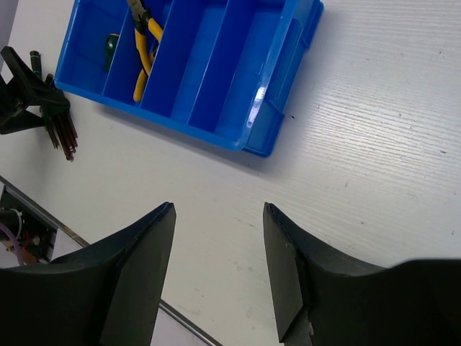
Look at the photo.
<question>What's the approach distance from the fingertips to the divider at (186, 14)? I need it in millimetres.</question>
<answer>322mm</answer>
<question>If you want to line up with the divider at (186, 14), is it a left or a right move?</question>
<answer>left</answer>
